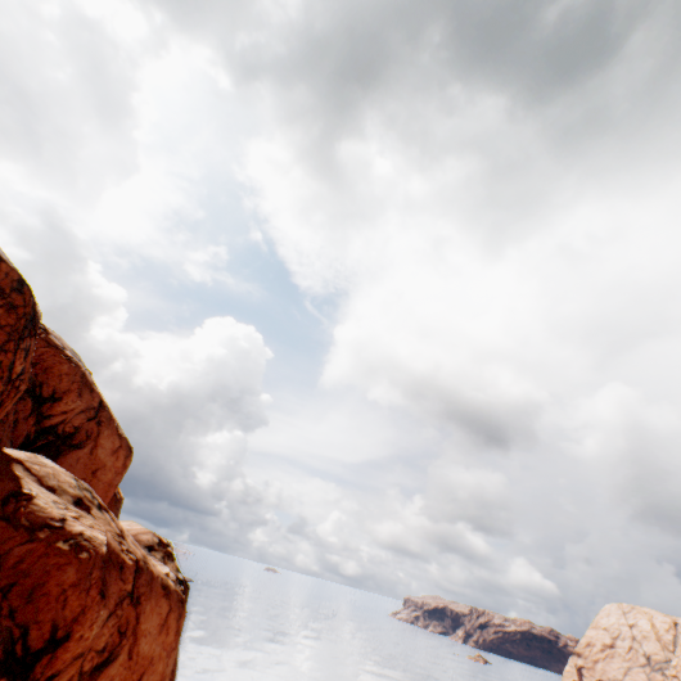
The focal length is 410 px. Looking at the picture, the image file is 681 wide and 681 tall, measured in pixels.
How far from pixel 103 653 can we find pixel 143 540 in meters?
19.4

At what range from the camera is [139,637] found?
56.4 feet

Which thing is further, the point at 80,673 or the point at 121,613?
the point at 121,613

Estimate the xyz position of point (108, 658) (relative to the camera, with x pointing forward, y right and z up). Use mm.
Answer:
(15534, -8995, -12468)

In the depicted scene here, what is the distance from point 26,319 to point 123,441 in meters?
22.1

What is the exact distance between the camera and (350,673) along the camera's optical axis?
239ft

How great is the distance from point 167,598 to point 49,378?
13.8 meters

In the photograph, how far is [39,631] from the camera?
36.4 feet

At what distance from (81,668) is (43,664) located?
2289 millimetres

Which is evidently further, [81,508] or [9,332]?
[81,508]

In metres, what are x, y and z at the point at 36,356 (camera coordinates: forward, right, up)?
(23.73, -17.15, -1.08)

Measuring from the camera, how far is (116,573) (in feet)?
48.5

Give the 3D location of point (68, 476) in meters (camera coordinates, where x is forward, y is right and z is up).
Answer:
(17.22, -11.34, -5.79)

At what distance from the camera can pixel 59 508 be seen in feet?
45.3

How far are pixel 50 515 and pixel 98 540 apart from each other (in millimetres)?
1710

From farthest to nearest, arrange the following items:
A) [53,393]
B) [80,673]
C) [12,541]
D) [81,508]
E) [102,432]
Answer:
[102,432]
[53,393]
[81,508]
[80,673]
[12,541]

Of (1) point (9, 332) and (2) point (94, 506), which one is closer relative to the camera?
(1) point (9, 332)

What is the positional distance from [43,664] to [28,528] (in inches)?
147

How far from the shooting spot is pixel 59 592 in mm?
11580

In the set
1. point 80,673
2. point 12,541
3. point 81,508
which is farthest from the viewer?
point 81,508

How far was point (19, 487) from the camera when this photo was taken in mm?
12918

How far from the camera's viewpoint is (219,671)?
56499 mm

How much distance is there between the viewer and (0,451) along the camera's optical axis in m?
15.0
